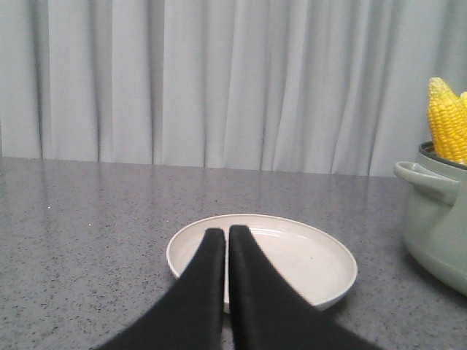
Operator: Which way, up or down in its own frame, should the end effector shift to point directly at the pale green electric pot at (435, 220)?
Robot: down
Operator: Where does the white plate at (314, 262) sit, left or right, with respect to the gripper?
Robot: right
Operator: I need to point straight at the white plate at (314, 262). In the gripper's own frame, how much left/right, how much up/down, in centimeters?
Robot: 10.3 cm to the right, then 18.4 cm down
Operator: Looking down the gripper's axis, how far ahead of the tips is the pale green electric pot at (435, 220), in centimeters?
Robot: approximately 21.3 cm
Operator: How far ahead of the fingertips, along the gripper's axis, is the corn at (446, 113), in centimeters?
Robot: approximately 27.3 cm
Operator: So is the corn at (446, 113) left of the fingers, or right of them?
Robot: right
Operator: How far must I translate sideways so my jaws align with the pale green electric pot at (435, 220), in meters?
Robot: 0.214 m to the right
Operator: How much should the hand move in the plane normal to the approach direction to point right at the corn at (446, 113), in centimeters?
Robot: 24.0 cm to the right, then 2.4 cm down
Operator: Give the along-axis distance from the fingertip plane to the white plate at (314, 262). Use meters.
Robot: approximately 0.233 m
